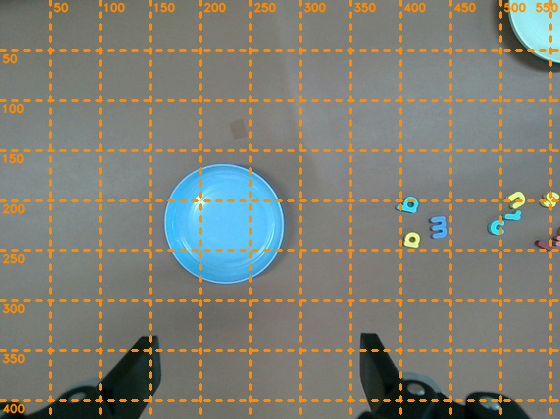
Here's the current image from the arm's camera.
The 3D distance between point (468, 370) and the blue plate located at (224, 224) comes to 50 cm.
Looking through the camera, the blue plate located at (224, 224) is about 57 cm away.
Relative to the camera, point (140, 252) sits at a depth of 59 cm.
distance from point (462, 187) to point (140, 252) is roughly 56 cm
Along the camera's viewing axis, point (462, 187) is 56 cm out.
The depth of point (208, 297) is 59 cm.
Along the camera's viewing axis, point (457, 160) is 56 cm out.
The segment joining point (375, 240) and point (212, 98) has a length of 36 cm.
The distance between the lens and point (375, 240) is 57 cm.
